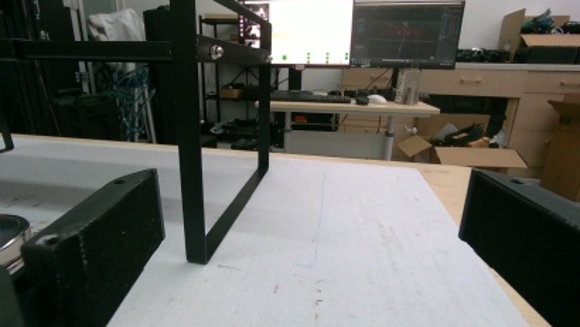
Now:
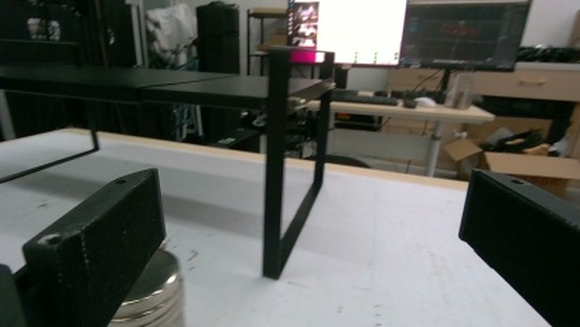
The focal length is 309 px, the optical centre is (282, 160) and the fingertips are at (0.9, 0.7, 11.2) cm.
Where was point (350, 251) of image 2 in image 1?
[292, 229]
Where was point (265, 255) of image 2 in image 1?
[186, 240]
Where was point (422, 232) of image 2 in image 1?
[370, 206]
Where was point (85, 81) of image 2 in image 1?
out of view
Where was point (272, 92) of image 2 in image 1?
[177, 31]
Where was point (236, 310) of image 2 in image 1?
[149, 302]
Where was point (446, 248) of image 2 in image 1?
[395, 219]
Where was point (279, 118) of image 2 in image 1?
[188, 66]
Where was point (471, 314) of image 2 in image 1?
[421, 280]
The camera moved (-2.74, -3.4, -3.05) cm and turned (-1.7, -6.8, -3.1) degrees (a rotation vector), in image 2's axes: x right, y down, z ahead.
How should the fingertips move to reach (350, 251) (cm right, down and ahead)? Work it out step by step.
In image 1: (292, 229)
Lens distortion: small
With the camera's turn undone = (292, 229) rotated by (1.7, 6.8, 3.1) degrees = (325, 222)
Disparity in y = 222 - 251 = -29 px
Pixels from centre = 222 - 160 = 62 px
Depth = (focal length * move down - pixels from centre * move ahead) / disparity = (309 * (-3.4) - 62 * (-3.05)) / (-29) = (-1050.6 - (-189.1)) / (-29) = -861.5 / (-29) = 29.7 cm
Right of the camera = (x - centre x) * depth / focal length = (350 - 282) * 29.7 / 309 = 6.5 cm
Down from the camera = (y - centre y) * depth / focal length = (251 - 160) * 29.7 / 309 = 8.7 cm
Offset = (right, down, depth) - fingertips = (6.5, 8.7, 29.7) - (0.9, 0.7, 11.2) = (5.6, 8.0, 18.5) cm
Between the fingers? no
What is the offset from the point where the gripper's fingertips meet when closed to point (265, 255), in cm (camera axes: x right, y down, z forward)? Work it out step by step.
In image 1: (186, 240)
Lens distortion: small
With the camera's turn undone = (186, 240) rotated by (1.7, 6.8, 3.1) degrees = (222, 224)
Disparity in x = 222 - 265 = -43 px
Pixels from centre = 222 - 282 = -60 px
Depth = (focal length * move right - pixels from centre * move ahead) / disparity = (309 * (-2.74) - (-60) * (-3.05)) / (-43) = (-846.66 - 183) / (-43) = -1029.66 / (-43) = 23.9 cm
Right of the camera = (x - centre x) * depth / focal length = (265 - 282) * 23.9 / 309 = -1.3 cm
Down from the camera = (y - centre y) * depth / focal length = (255 - 160) * 23.9 / 309 = 7.3 cm
Offset = (right, down, depth) - fingertips = (-1.3, 7.3, 23.9) - (0.9, 0.7, 11.2) = (-2.2, 6.6, 12.7) cm
Between the fingers? no
